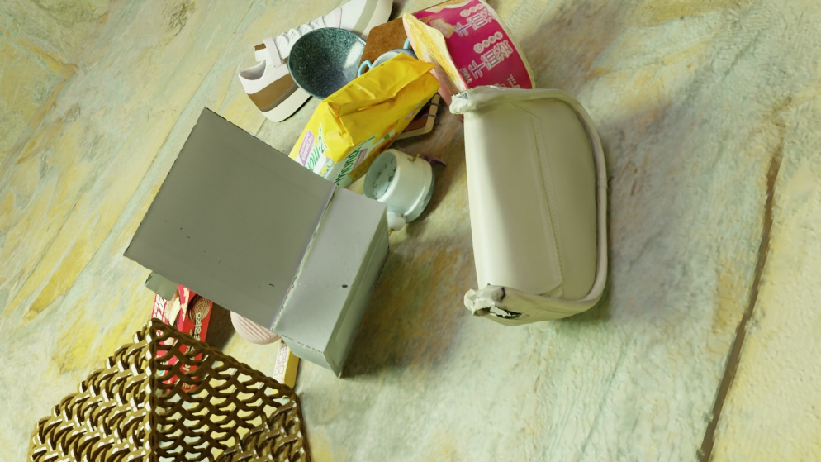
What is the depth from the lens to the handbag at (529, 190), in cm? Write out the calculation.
Edges: (523, 89), (539, 322)
Physical size parallel to the image plane ~ 21.6 cm
Size in pixels = sqrt((539 - 523)**2 + (322 - 89)**2) = 234 px
Focal length ~ 760 px
Distance from the camera = focal length * physical size / size in pixels = 760 * 21.6 / 234 = 70.2 cm
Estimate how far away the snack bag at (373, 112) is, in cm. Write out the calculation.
Edges: (417, 59), (313, 172)
Physical size parallel to the image plane ~ 18.3 cm
Size in pixels = sqrt((417 - 313)**2 + (172 - 59)**2) = 154 px
Distance from the camera = focal length * physical size / size in pixels = 760 * 18.3 / 154 = 90.3 cm
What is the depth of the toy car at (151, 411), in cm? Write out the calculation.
Edges: (154, 374), (150, 458)
Physical size parallel to the image plane ~ 11.8 cm
Size in pixels = sqrt((154 - 150)**2 + (458 - 374)**2) = 84 px
Distance from the camera = focal length * physical size / size in pixels = 760 * 11.8 / 84 = 106.8 cm
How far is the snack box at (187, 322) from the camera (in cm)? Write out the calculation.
Edges: (185, 287), (185, 372)
Physical size parallel to the image plane ~ 12.1 cm
Size in pixels = 372 - 287 = 85 px
Distance from the camera = focal length * physical size / size in pixels = 760 * 12.1 / 85 = 108.2 cm
